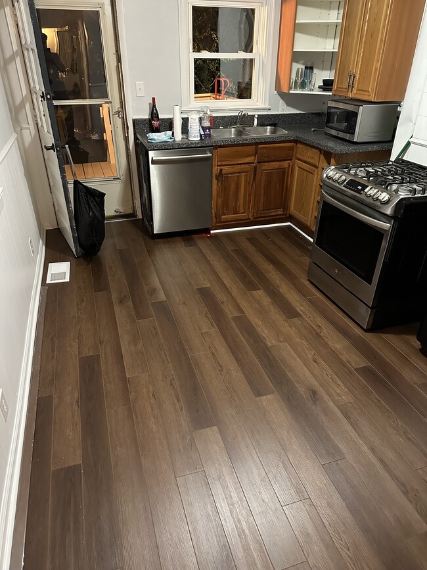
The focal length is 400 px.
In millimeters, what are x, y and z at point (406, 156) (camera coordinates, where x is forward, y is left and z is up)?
(3051, -1454, 966)

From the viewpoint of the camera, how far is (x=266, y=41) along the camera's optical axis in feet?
12.8

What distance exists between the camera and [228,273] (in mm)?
3295

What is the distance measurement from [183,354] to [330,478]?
3.44 feet

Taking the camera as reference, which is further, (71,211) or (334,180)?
(71,211)

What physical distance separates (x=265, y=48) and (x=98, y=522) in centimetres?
409

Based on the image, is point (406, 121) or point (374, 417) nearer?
point (374, 417)

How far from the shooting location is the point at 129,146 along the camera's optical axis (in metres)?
3.92

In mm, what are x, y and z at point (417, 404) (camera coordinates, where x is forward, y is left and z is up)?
(2107, -1063, -623)

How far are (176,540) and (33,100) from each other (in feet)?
11.4

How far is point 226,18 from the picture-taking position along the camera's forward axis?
3.79 metres

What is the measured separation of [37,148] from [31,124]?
0.20 metres

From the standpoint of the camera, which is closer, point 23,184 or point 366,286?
point 366,286

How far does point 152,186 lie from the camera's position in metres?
3.51

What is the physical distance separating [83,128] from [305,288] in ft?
8.36

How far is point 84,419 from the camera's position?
1985mm

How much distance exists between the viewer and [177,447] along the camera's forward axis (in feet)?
6.12

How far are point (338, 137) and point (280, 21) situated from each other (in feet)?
4.34

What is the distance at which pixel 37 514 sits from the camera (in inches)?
62.2

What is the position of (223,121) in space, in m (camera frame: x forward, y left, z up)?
(4.07, -0.10, 1.64)

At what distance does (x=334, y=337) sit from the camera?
2598mm

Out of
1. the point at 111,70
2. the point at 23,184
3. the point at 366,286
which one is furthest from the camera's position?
the point at 111,70

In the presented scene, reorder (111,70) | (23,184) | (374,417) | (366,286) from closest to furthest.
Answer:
(374,417), (366,286), (23,184), (111,70)
